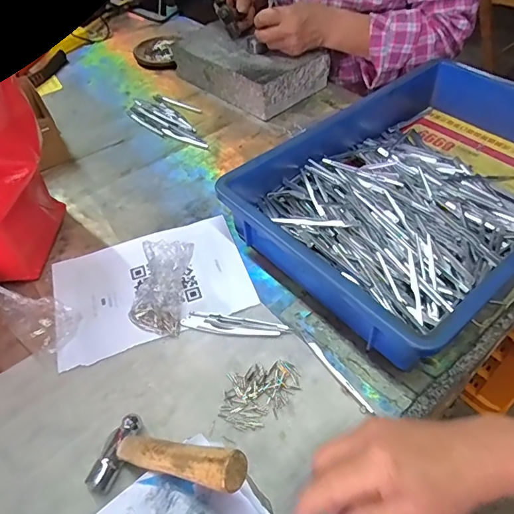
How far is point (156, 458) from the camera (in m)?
0.312
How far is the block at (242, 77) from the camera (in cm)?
77.4
